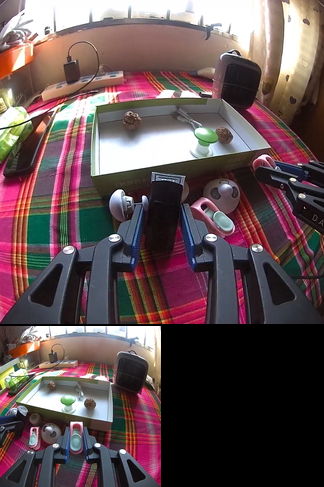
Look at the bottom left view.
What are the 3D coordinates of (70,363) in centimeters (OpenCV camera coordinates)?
(-5.2, -23.6, 41.1)

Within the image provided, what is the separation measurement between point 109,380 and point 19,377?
0.441m

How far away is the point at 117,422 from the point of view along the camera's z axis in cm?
17.5

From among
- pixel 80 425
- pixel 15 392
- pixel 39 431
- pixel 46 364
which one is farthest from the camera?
pixel 46 364

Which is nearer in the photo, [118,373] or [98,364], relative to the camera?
[118,373]

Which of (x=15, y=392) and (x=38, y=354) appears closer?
(x=15, y=392)

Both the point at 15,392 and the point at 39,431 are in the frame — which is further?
the point at 15,392

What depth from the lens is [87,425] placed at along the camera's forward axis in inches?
6.15

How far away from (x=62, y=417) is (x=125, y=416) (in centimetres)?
15.2

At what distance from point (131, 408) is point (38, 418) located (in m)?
0.242

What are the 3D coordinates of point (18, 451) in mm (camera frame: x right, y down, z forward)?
(-131, 96, 120)

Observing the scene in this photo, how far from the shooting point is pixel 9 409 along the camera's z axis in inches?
8.17

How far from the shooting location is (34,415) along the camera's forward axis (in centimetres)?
16.7

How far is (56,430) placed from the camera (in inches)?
5.59

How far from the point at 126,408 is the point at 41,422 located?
0.220m

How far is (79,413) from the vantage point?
194mm

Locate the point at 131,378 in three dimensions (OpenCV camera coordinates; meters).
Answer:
(0.163, -0.089, 0.219)

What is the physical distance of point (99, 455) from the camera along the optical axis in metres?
0.066

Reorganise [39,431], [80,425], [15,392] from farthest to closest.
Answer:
1. [15,392]
2. [39,431]
3. [80,425]

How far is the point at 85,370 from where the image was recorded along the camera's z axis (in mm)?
390

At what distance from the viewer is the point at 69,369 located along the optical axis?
40.7 centimetres

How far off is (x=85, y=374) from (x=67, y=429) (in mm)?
303

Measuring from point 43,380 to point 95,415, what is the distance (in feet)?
0.763
